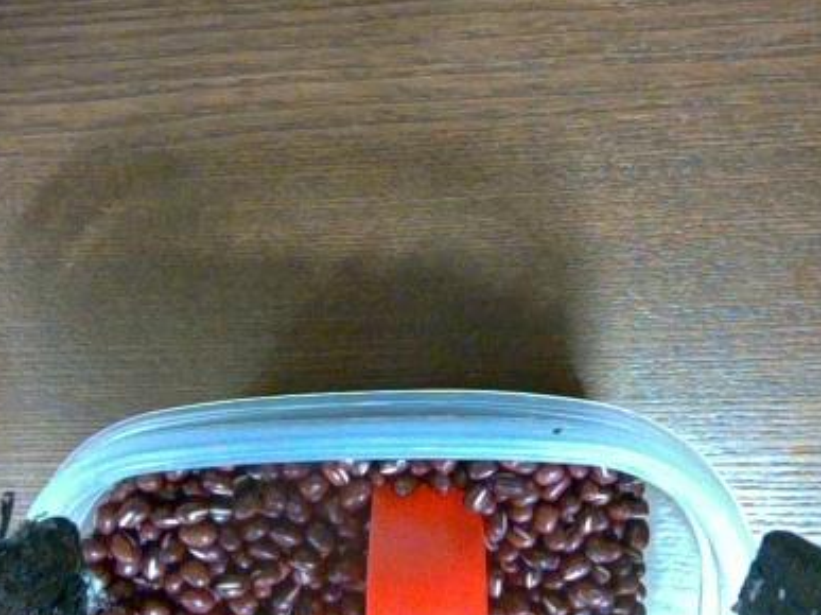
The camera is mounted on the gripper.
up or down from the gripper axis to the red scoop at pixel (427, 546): down
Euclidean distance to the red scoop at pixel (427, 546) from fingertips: 2.8 in
